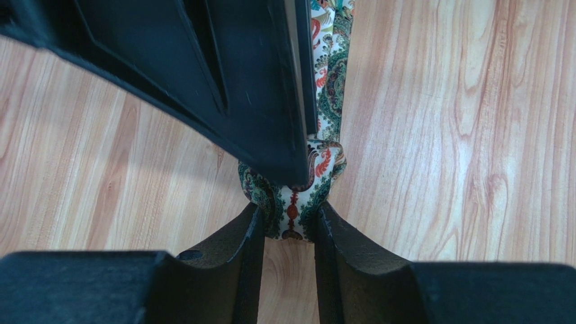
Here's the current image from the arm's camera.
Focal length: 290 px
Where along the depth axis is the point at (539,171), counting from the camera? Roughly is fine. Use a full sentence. The point at (539,171) is at a depth of 138 mm.
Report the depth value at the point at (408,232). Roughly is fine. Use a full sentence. By my estimate, the point at (408,232) is 144 mm from the camera.
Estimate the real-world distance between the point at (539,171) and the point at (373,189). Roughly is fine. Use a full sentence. The point at (539,171) and the point at (373,189) are 78 mm apart.
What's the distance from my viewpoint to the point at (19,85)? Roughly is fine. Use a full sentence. The distance between the camera and the point at (19,85) comes out to 201 mm.
